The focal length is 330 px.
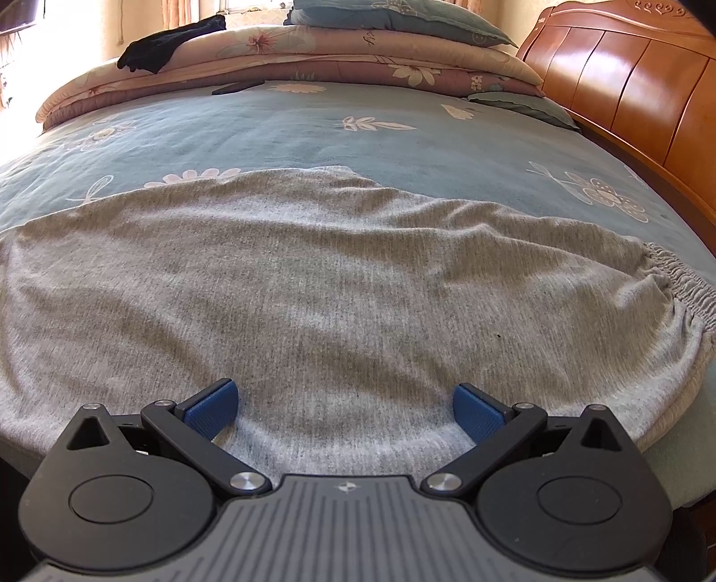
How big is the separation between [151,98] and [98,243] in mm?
872

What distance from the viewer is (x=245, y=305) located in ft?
0.571

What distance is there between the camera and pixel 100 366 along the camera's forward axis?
0.144 m

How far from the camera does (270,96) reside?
0.596 m

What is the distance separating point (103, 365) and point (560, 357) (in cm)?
25.4

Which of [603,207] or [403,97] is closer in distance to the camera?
[603,207]

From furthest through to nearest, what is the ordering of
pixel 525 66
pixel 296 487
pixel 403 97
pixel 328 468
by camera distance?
1. pixel 525 66
2. pixel 403 97
3. pixel 328 468
4. pixel 296 487

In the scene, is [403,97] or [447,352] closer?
[447,352]

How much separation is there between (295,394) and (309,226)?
0.367 ft

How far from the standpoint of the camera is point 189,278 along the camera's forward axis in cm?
18.7

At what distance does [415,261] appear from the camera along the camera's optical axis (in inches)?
7.91

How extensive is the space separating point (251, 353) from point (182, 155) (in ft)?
1.114

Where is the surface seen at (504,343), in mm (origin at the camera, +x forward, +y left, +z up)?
(163, -84, -19)

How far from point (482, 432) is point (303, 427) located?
0.072 meters

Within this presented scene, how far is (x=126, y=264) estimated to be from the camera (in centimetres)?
19.8

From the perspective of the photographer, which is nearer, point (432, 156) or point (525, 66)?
point (432, 156)

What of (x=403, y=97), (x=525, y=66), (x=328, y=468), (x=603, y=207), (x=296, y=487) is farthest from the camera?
(x=525, y=66)

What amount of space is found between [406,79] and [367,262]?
0.920m

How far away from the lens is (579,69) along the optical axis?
74.2 centimetres

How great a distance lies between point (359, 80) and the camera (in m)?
0.828

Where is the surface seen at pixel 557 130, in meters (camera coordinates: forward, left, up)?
(0.719, -0.603, 0.510)

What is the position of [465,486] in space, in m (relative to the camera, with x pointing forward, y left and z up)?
(0.055, -0.023, -0.035)

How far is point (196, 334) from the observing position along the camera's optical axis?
16.3 centimetres
